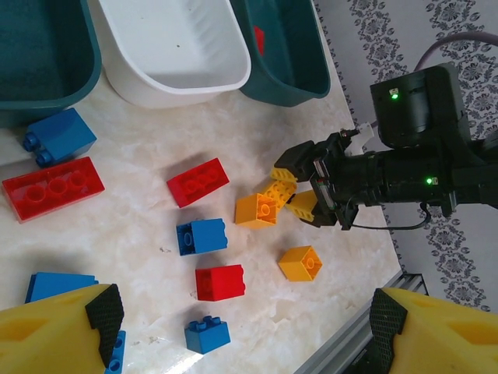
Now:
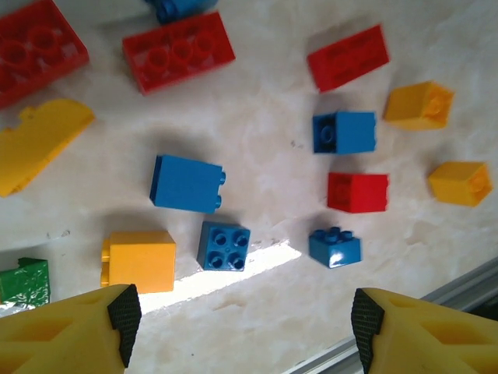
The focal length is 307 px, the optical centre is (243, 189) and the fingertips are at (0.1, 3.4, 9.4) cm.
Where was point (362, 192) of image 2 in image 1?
[221, 282]
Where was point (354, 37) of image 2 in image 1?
[198, 167]
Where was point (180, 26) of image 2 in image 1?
[56, 169]
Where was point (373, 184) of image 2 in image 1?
[230, 273]
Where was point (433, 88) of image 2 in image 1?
[260, 197]
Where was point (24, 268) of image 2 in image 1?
out of view
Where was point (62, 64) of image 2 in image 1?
out of view
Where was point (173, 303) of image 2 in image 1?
out of view
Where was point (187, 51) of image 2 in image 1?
[62, 186]
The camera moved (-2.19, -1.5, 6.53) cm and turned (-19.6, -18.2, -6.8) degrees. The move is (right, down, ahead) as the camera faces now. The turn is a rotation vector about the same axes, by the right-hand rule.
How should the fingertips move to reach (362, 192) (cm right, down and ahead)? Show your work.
Match in image 1: (221, 282)
Lens distortion: small
With the camera's turn undone = (221, 282) rotated by (19.6, 18.2, 6.8) degrees = (315, 177)
Shift in x = 315 - 362 = -47 px
Pixels from centre = 315 - 243 = 72 px
Depth = (focal length · move right - pixels from centre · move ahead) / shift = (307 · (-2.19) - 72 · 6.53) / (-47) = (-672.33 - 470.16) / (-47) = -1142.49 / (-47) = 24.3 cm
Right of the camera = (x - centre x) · depth / focal length = (362 - 243) · 24.3 / 307 = 9.4 cm
Down from the camera = (y - centre y) · depth / focal length = (192 - 189) · 24.3 / 307 = 0.2 cm
Offset = (right, down, depth) - fingertips = (9.4, 0.2, 24.3) - (0.1, 3.4, 9.4) = (9.3, -3.2, 14.9) cm
Would the fingertips close on that exact spot? no
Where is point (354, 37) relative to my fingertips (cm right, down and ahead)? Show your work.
Match in image 1: (198, 167)
Lens distortion: small
With the camera's turn undone = (198, 167) rotated by (19.6, 18.2, 6.8) degrees = (308, 53)
Shift in x = 308 - 354 = -46 px
Pixels from centre = 308 - 243 = 65 px
Depth = (focal length · move right - pixels from centre · move ahead) / shift = (307 · (-2.19) - 65 · 6.53) / (-46) = (-672.33 - 424.45) / (-46) = -1096.78 / (-46) = 23.8 cm
Right of the camera ≈ 8.7 cm
Down from the camera ≈ -11.9 cm
Offset = (right, down, depth) - fingertips = (8.7, -11.9, 23.8) - (0.1, 3.4, 9.4) = (8.6, -15.3, 14.4) cm
Would the fingertips close on that exact spot? no
